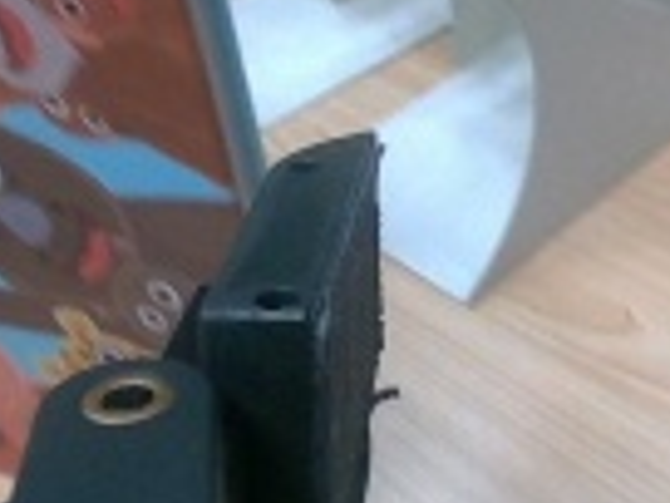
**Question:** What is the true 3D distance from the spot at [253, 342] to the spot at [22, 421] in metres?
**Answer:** Somewhere around 0.206 metres.

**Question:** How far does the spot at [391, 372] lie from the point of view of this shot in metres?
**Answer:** Around 0.302 metres.

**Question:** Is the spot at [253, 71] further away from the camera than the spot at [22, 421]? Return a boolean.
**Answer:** True

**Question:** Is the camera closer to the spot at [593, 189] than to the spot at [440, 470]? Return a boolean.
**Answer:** False

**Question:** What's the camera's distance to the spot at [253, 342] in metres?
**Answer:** Looks like 0.077 metres.

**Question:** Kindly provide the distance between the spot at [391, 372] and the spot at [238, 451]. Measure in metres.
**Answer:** Estimated: 0.225 metres.

